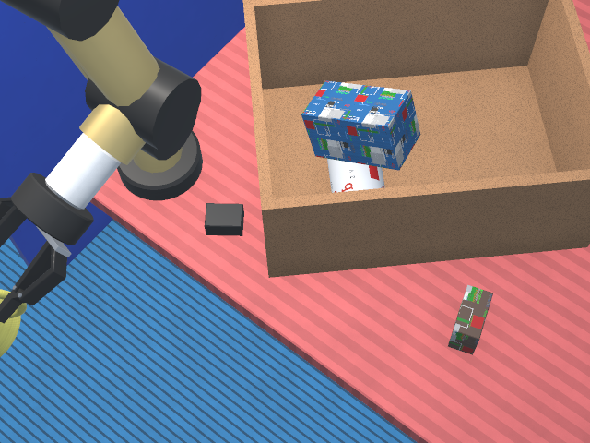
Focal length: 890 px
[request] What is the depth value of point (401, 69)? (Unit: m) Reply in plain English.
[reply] Maybe 1.230 m.
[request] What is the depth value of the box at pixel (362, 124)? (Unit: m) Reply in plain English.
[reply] Maybe 1.018 m.
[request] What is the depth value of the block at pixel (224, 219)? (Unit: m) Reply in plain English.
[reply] Maybe 1.115 m.
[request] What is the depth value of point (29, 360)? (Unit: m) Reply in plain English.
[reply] Maybe 1.866 m.
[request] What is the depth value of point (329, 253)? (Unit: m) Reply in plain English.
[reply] Maybe 1.060 m.
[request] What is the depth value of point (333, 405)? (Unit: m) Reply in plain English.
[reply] Maybe 1.806 m.
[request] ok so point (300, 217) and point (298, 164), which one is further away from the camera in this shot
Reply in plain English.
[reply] Point (298, 164).
